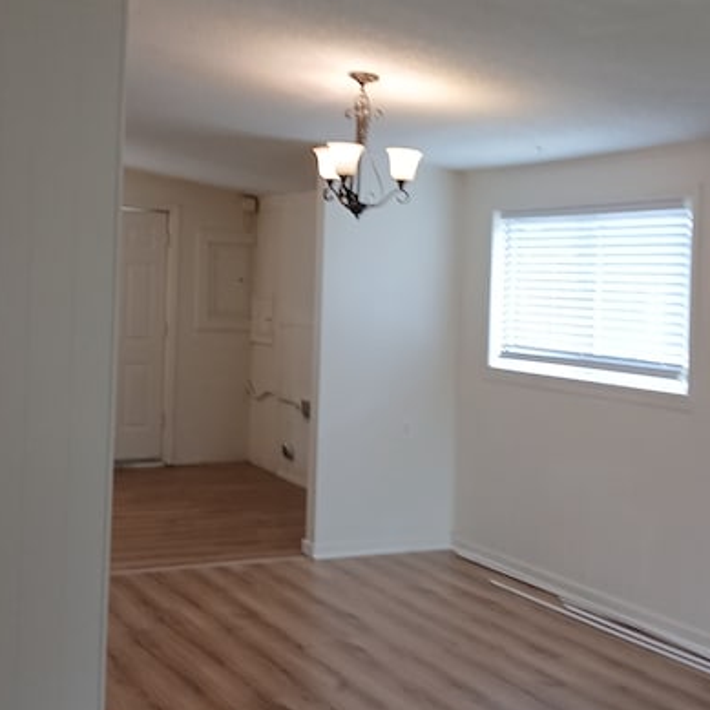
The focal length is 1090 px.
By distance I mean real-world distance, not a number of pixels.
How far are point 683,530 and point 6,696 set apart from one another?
2925mm

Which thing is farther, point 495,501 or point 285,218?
point 285,218

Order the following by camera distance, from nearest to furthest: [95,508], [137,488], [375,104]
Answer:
1. [95,508]
2. [375,104]
3. [137,488]

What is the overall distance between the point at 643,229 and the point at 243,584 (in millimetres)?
2607

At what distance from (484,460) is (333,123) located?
210 centimetres

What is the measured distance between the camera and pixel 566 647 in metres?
4.68

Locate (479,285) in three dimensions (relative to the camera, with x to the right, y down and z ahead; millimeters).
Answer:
(708, -397, 6180)

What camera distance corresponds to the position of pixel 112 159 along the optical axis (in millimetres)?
3413

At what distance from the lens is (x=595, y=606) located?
17.3ft

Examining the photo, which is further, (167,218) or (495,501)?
(167,218)

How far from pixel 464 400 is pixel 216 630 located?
220 centimetres

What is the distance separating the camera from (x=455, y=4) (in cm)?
316

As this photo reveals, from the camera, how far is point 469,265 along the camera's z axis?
626 cm

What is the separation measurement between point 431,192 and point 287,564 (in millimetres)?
2238

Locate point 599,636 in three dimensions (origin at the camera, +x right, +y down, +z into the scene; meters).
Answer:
(1.08, 1.23, 4.86)

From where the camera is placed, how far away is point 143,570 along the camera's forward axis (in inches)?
224

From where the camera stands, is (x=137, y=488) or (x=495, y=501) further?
(x=137, y=488)

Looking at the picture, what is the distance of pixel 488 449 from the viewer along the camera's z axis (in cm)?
612

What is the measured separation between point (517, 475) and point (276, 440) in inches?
125

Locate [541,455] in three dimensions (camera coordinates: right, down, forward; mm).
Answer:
(969, 519, 5684)

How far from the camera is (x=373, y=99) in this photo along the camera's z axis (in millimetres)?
4573

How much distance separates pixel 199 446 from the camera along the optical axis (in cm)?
906

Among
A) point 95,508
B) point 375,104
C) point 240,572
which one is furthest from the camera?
point 240,572
